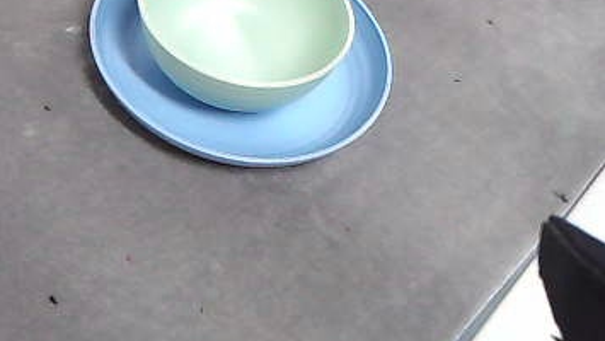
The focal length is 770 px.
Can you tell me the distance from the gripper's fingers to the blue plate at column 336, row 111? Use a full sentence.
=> From the end effector fingertips to the blue plate it is 38.3 cm.
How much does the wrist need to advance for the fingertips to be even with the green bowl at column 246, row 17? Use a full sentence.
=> The gripper's remaining advance to be level with the green bowl is 41.9 cm.
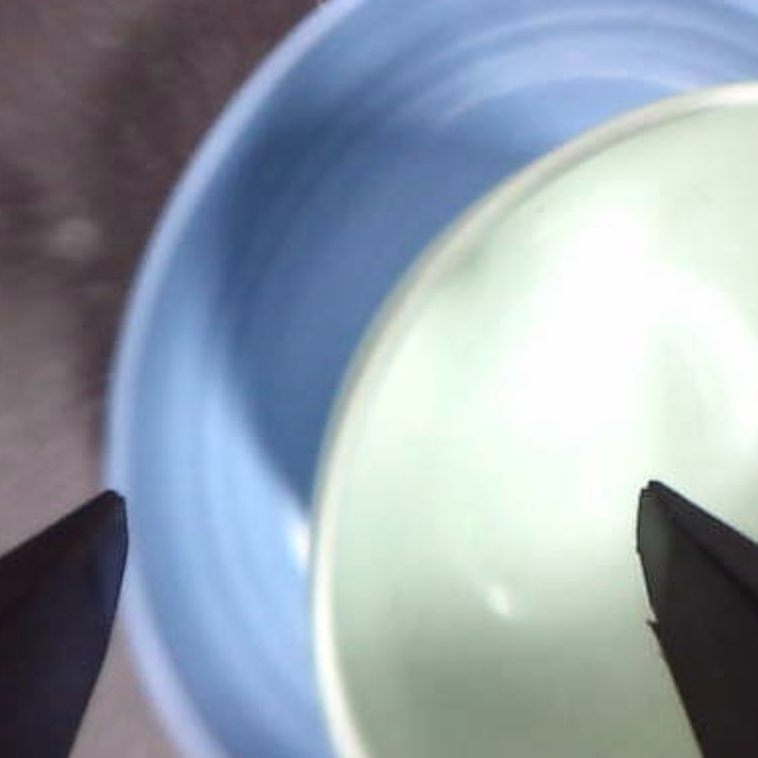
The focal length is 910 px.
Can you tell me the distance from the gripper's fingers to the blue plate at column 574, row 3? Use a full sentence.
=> From the end effector fingertips to the blue plate it is 10.2 cm.
